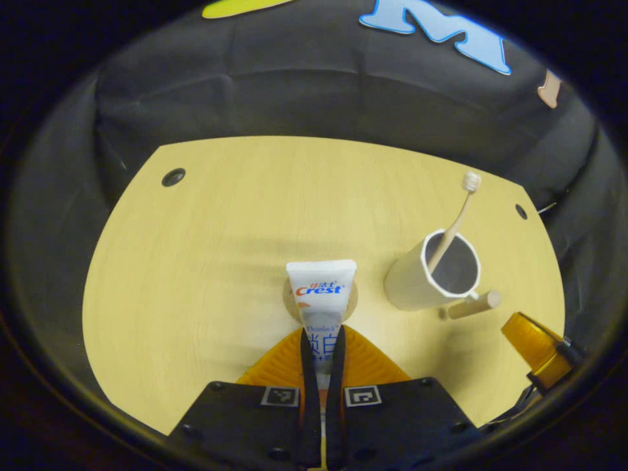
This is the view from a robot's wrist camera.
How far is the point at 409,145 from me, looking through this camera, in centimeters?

50.2

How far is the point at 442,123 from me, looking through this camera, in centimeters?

40.8

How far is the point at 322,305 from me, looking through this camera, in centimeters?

13.8

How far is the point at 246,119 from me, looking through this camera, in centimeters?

48.2

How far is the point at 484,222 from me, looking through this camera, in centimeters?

36.5

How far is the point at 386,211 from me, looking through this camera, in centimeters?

36.2

